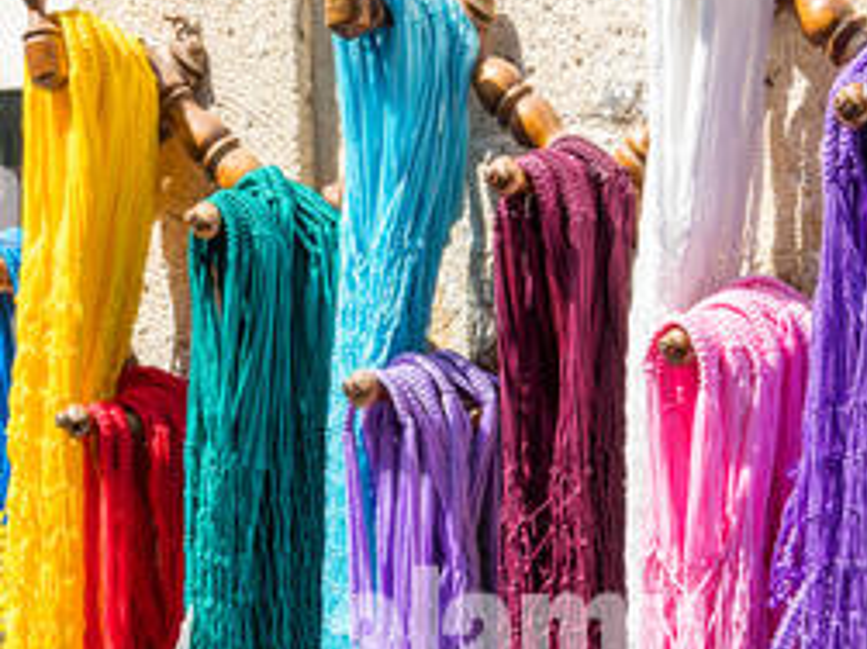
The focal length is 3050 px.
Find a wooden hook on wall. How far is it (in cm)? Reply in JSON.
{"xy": [191, 112], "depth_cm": 177.8}
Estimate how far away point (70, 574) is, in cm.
173.6
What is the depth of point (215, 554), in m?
1.678
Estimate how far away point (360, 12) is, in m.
1.624
